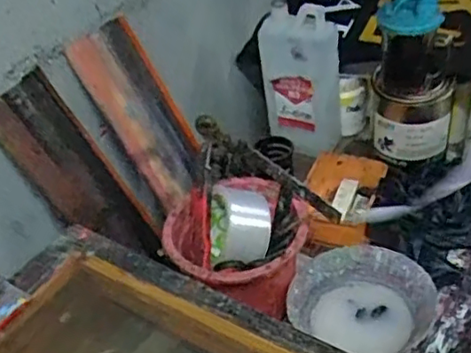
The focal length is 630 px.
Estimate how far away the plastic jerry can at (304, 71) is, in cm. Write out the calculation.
Edge pixels: (304, 4), (308, 156)
Real size ~ 21.6 cm
Size in the image = sqrt((308 - 304)**2 + (156 - 4)**2) = 152 px
Distance from the camera = focal length * real size / size in the image = 630 * 21.6 / 152 = 89.5 cm
